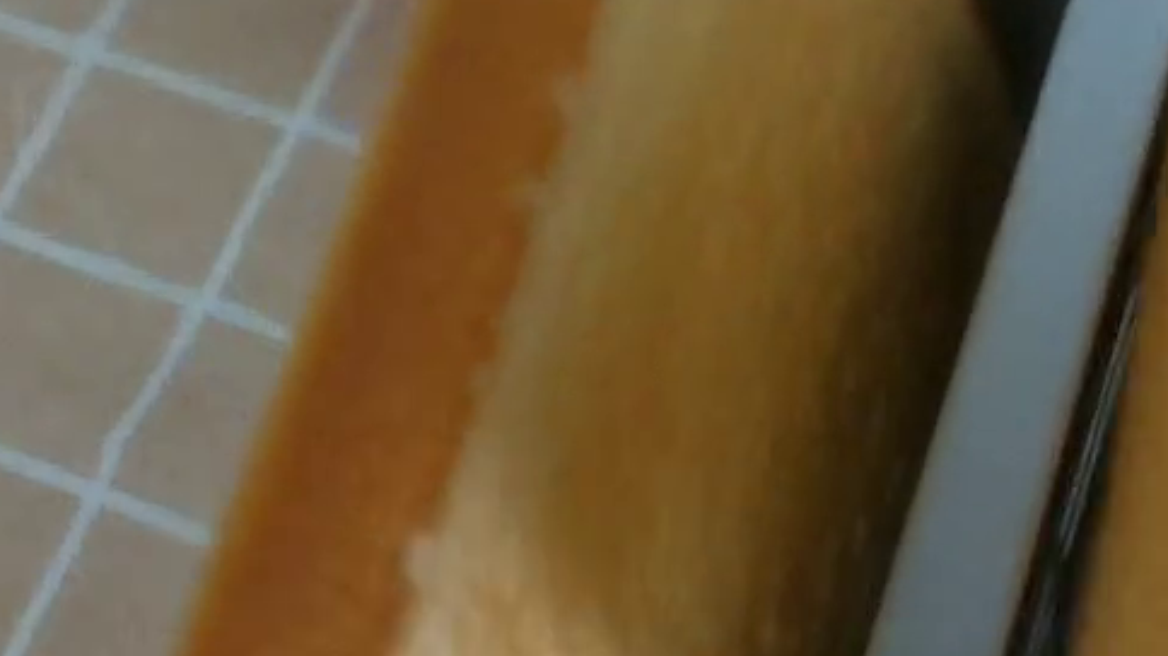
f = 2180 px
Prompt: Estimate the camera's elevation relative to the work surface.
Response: 36.7 centimeters.

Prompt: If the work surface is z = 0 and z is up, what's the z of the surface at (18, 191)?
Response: 0.0 centimeters.

